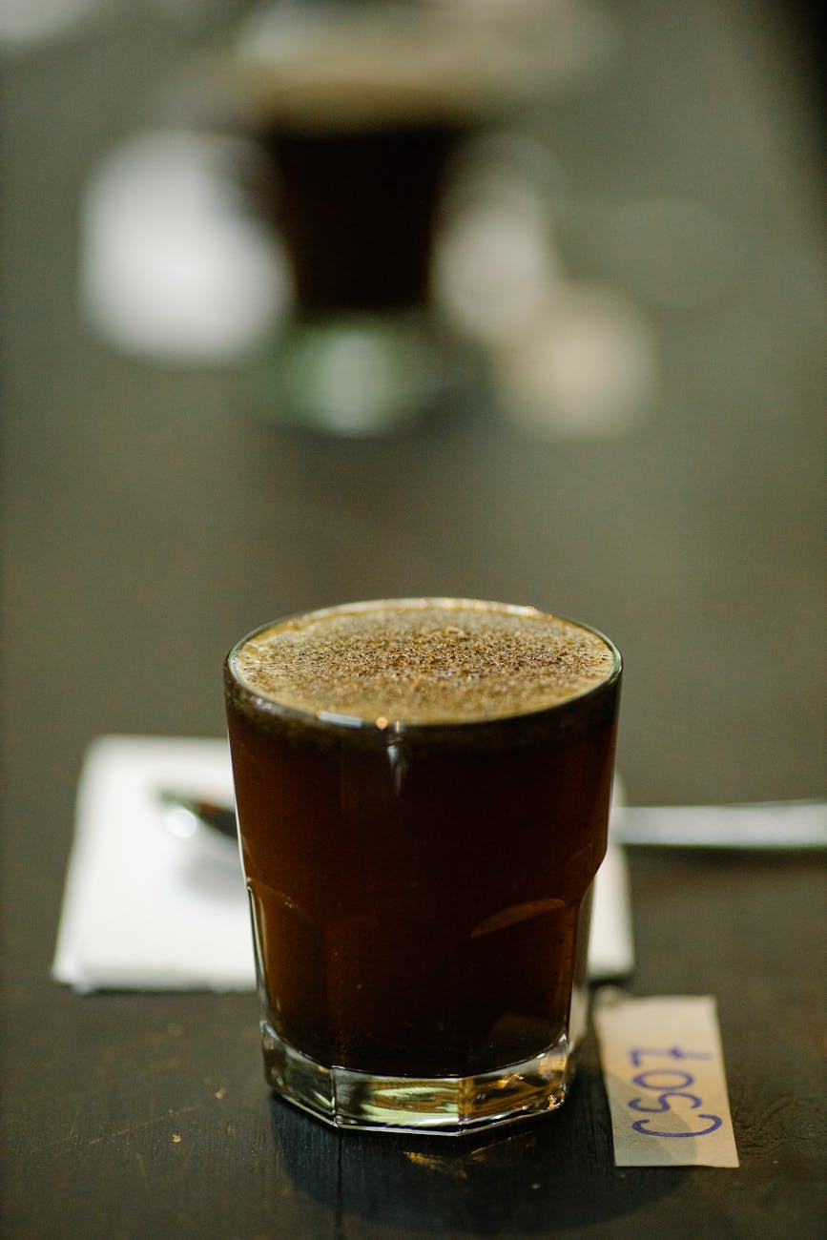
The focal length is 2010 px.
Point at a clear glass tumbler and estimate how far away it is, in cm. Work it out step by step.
Position in the image: (422, 852)
Edge pixels: (418, 1131), (425, 599)
Size in the image = sqrt((425 - 418)**2 + (1131 - 599)**2) = 532 px
True size ~ 10.7 cm
Depth = focal length * true size / size in the image = 2010 * 10.7 / 532 = 40.4 cm
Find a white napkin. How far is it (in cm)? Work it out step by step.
Position in the image: (196, 880)
Edge pixels: (72, 860), (628, 930)
Size in the image = sqrt((628 - 72)**2 + (930 - 860)**2) = 560 px
True size ~ 14.0 cm
Depth = focal length * true size / size in the image = 2010 * 14.0 / 560 = 50.2 cm
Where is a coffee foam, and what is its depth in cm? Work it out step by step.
Position in the image: (424, 662)
Edge pixels: (231, 662), (614, 658)
Size in the image = sqrt((614 - 231)**2 + (662 - 658)**2) = 383 px
True size ~ 7.8 cm
Depth = focal length * true size / size in the image = 2010 * 7.8 / 383 = 40.9 cm
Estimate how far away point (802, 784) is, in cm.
56.1
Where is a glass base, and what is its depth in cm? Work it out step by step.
Position in the image: (418, 1091)
Edge pixels: (269, 1084), (565, 1096)
Size in the image = sqrt((565 - 269)**2 + (1096 - 1084)**2) = 296 px
True size ~ 6.0 cm
Depth = focal length * true size / size in the image = 2010 * 6.0 / 296 = 40.7 cm
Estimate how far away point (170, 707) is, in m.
0.613
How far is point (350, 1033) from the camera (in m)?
0.409
